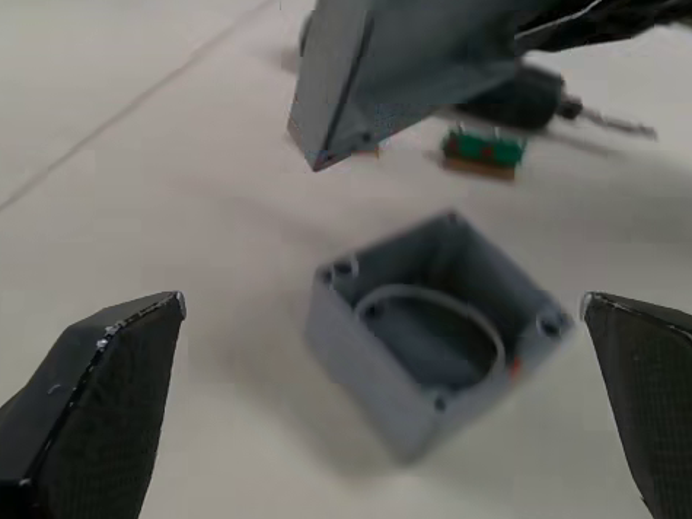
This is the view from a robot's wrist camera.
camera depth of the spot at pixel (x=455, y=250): 9.9in
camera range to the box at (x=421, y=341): 9.5in
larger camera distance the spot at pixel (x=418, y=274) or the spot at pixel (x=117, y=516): the spot at pixel (x=418, y=274)
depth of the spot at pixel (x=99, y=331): 2.9in
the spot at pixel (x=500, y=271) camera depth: 9.3in
